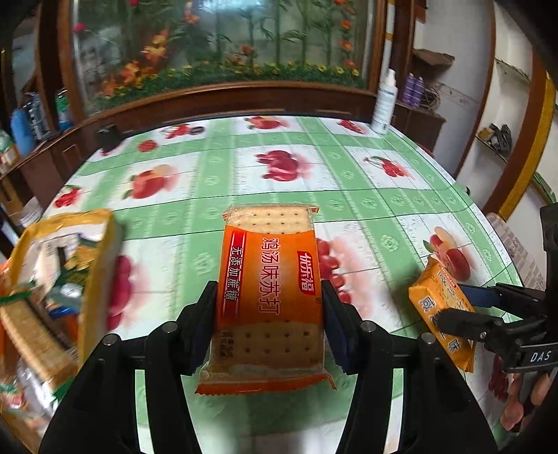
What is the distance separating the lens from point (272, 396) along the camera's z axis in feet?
0.392

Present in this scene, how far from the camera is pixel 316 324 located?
9.6cm

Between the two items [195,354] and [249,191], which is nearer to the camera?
[195,354]

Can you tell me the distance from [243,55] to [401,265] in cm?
118.6

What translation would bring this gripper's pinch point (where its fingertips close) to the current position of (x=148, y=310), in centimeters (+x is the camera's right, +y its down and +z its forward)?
(-10.6, 3.7, 3.0)

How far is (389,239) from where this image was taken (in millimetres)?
222

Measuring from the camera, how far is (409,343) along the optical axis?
65 mm

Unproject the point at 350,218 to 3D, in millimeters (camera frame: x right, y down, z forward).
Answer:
(97, -13, 242)

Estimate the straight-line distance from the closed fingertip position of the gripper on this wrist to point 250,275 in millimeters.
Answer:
24

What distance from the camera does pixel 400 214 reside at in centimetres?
24.9

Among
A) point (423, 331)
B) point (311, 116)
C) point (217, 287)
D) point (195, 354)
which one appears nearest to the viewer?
point (195, 354)

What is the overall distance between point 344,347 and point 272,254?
0.212ft

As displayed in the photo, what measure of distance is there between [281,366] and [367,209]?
0.746 feet

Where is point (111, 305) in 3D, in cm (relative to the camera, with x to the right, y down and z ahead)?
(-15.1, 7.3, 15.7)

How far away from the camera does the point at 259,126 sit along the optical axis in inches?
16.63

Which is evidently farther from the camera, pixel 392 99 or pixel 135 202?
pixel 392 99

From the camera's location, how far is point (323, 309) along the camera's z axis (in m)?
0.100

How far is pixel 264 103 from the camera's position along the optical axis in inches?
40.06

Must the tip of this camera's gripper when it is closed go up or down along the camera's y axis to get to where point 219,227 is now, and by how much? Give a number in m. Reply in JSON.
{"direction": "up", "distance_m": 0.036}

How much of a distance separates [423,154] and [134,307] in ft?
1.850

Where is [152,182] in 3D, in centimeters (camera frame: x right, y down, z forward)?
(-17.6, -7.1, 28.8)

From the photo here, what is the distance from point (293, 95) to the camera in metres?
1.004

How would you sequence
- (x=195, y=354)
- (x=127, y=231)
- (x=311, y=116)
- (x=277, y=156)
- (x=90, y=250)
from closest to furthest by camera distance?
(x=195, y=354) → (x=90, y=250) → (x=127, y=231) → (x=277, y=156) → (x=311, y=116)

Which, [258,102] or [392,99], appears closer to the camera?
[392,99]

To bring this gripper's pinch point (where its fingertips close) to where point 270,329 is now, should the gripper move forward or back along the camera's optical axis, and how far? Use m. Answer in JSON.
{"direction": "back", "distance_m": 0.037}

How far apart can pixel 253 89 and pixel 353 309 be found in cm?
115.3

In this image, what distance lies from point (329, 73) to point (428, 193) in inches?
42.22
